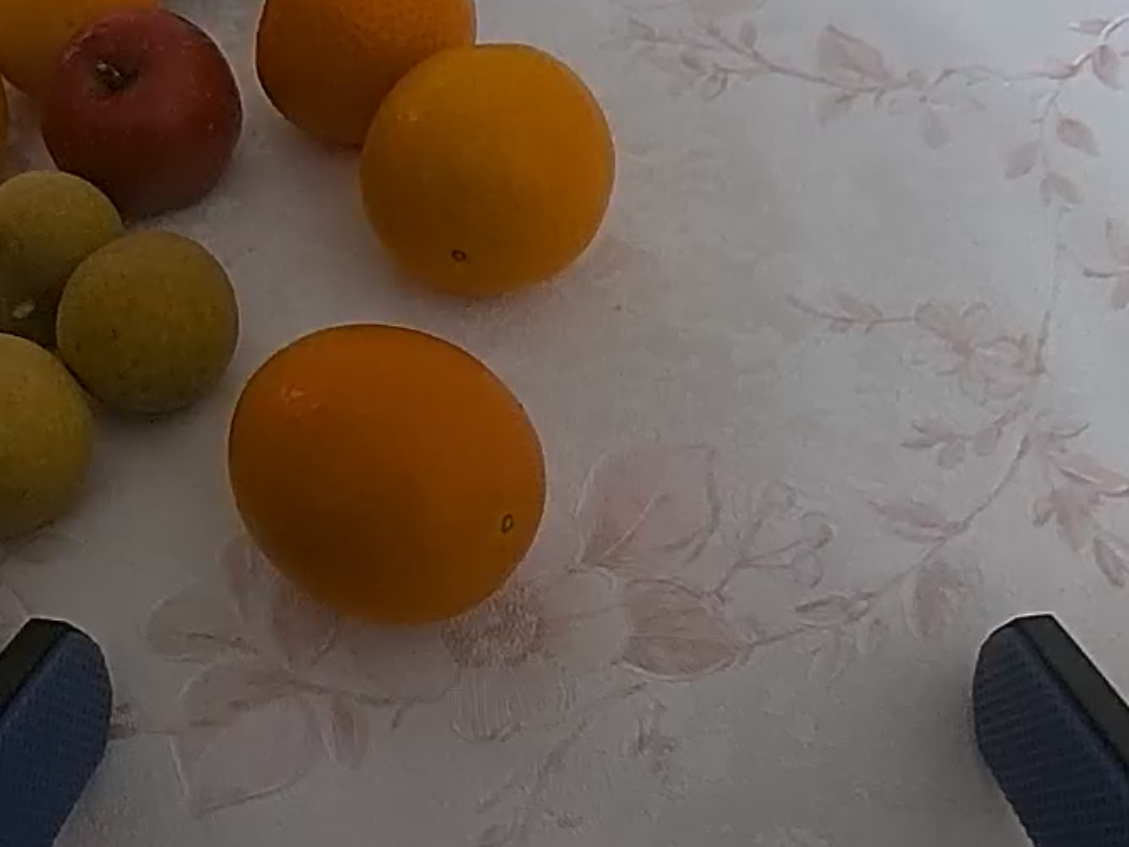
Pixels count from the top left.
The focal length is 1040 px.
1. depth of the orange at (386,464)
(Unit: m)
roughly 0.101 m
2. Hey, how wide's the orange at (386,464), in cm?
roughly 3.4 cm
